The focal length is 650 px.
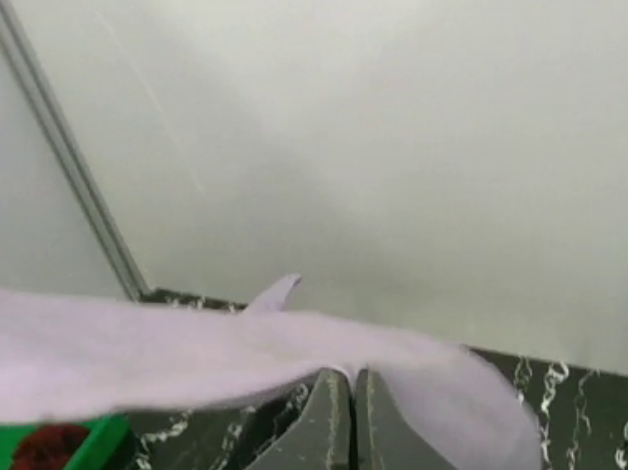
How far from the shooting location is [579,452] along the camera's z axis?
738 millimetres

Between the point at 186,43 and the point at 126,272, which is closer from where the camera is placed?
the point at 186,43

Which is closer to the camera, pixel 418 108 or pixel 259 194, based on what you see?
pixel 418 108

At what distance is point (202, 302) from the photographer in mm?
1142

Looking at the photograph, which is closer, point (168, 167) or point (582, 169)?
point (582, 169)

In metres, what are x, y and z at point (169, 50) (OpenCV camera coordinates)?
(-0.179, -0.229, 0.851)

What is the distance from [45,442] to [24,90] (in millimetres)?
506

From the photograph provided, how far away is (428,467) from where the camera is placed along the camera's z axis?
0.084 m

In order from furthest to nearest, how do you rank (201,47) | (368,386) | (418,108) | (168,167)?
(168,167), (201,47), (418,108), (368,386)

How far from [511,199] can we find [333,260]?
29.5cm

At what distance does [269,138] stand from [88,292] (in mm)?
479

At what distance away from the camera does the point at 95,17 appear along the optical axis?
2.873 feet

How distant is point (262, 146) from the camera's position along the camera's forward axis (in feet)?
2.870

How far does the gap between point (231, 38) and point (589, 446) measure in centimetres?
64.8

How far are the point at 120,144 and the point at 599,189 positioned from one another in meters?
0.682

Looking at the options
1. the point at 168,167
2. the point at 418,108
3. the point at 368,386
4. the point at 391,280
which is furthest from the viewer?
the point at 168,167

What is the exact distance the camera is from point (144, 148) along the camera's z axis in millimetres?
984

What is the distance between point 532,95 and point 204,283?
0.666m

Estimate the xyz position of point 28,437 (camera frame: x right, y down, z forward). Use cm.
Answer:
(-39.0, 27.9, 89.1)

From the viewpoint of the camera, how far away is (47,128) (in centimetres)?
102.4

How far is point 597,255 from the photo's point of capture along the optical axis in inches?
28.82

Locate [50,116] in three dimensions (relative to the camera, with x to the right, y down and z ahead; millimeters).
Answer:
(-391, -174, 1015)

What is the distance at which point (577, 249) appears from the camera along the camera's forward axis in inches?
29.17
